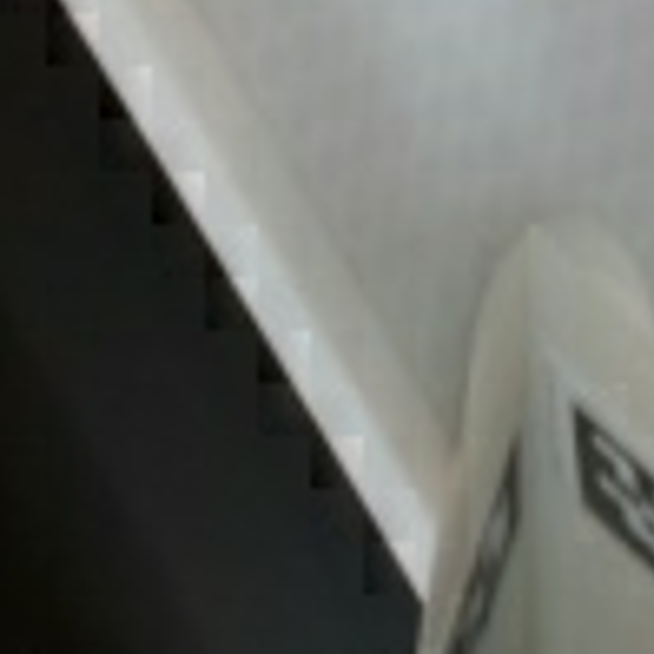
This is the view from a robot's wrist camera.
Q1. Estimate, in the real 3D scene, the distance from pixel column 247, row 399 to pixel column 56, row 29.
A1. Approximately 2.0 inches

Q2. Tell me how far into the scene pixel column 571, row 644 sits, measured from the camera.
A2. Approximately 2.9 inches

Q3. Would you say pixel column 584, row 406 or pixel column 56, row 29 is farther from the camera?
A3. Pixel column 56, row 29

